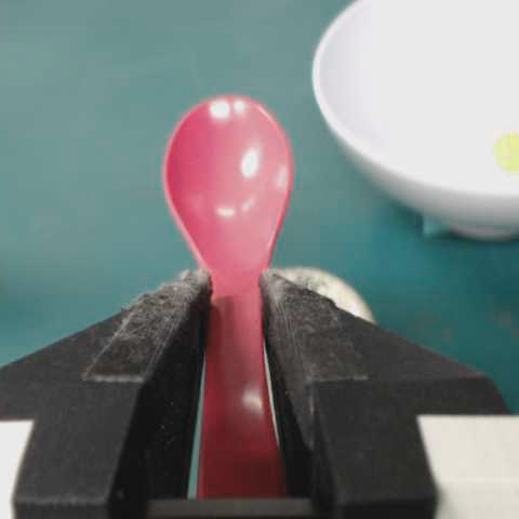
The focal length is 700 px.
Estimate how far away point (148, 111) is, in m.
0.407
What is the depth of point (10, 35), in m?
0.496
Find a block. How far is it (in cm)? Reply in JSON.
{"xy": [513, 151], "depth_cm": 32.1}
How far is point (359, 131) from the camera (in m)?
0.314
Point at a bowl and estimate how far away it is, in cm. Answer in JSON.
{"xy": [447, 75], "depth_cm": 34.7}
